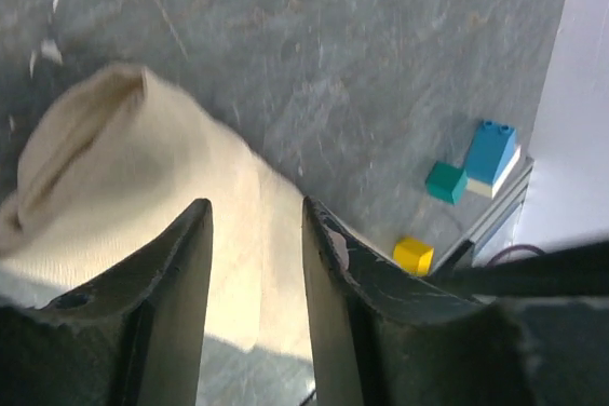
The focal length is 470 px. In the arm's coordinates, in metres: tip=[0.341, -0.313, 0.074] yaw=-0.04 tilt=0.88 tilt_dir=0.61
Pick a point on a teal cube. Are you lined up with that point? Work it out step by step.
Teal cube: pixel (446, 181)
Spot straight below the gripper: (186, 171)
Error right in the picture ≈ 0.280 m
Error up in the picture ≈ -0.111 m
Picture right, in the arm's axes = (cos(yaw), sin(yaw)) = (cos(-0.04), sin(-0.04)) = (0.999, -0.040)
Picture up, in the arm's axes = (-sin(yaw), cos(yaw)) = (0.040, 0.999)
Move = error right * picture right + error up * picture up = 0.280 * (0.999, -0.040) + (-0.111) * (0.040, 0.999) = (0.275, -0.122) m
Goal = tip + move = (0.341, -0.313) + (0.275, -0.122) = (0.616, -0.435) m
Length of the move = sqrt(0.275^2 + (-0.122)^2) = 0.301 m
Lined up (within 0.02 m)? 0.301 >= 0.02, so no
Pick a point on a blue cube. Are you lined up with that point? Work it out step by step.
Blue cube: pixel (490, 152)
Spot straight below the gripper: (186, 171)
Error right in the picture ≈ 0.364 m
Error up in the picture ≈ -0.108 m (measured in the arm's xy plane; from this camera angle, the point appears above the landing spot)
Picture right, in the arm's axes = (cos(yaw), sin(yaw)) = (cos(-0.04), sin(-0.04)) = (0.999, -0.040)
Picture up, in the arm's axes = (-sin(yaw), cos(yaw)) = (0.040, 0.999)
Move = error right * picture right + error up * picture up = 0.364 * (0.999, -0.040) + (-0.108) * (0.040, 0.999) = (0.359, -0.122) m
Goal = tip + move = (0.341, -0.313) + (0.359, -0.122) = (0.700, -0.435) m
Length of the move = sqrt(0.359^2 + (-0.122)^2) = 0.379 m
Lined up (within 0.02 m)? 0.379 >= 0.02, so no
